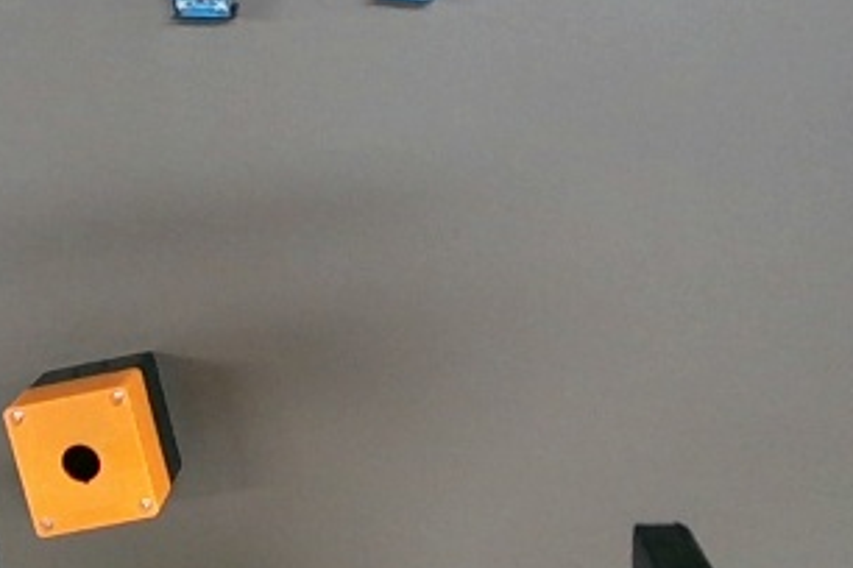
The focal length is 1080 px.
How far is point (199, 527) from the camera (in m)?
0.668
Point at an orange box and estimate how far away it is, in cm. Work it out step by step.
Position in the image: (93, 444)
Opposite edges: (17, 465), (172, 428)
Size in pixels = √((172 − 17)² + (465 − 428)²) = 159 px
Actual size ≈ 8.7 cm
Depth = focal length × actual size / size in pixels = 1080 × 8.7 / 159 = 59.1 cm
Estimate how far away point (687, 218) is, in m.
0.633
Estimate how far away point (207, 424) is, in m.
0.658
